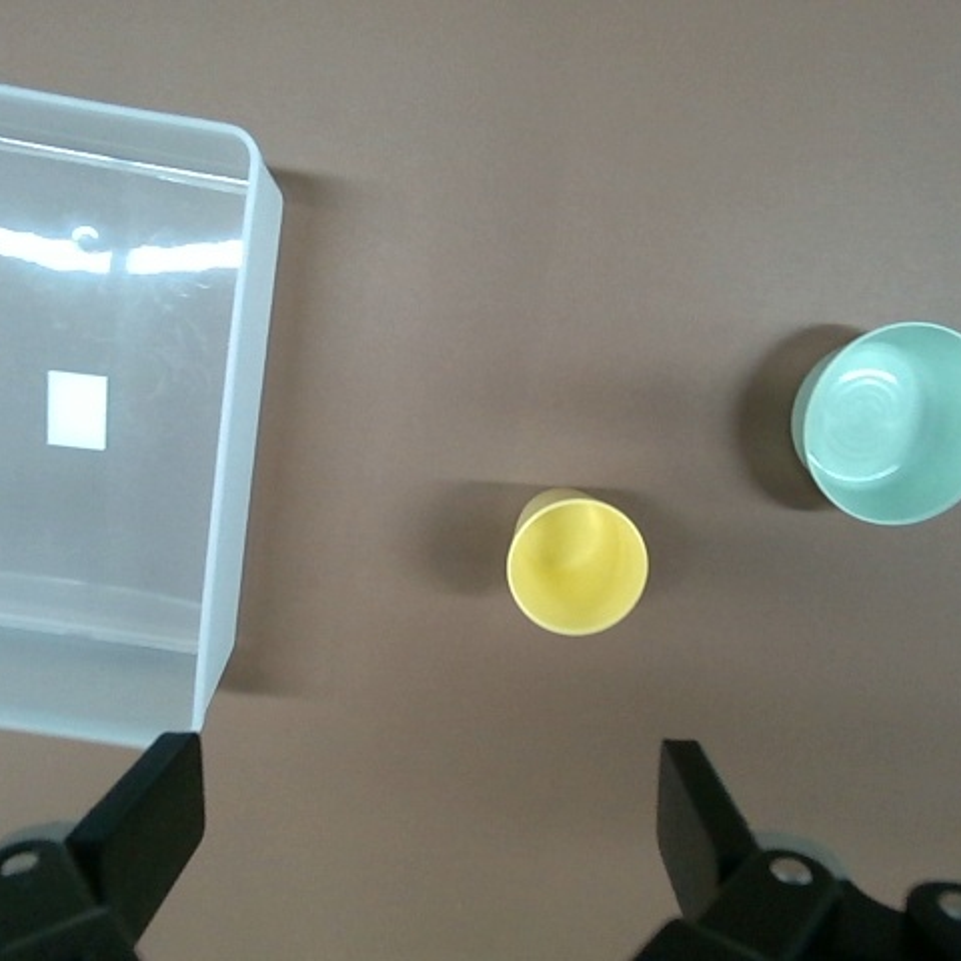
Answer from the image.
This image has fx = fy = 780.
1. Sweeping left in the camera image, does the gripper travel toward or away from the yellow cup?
away from
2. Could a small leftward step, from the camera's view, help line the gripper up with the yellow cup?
no
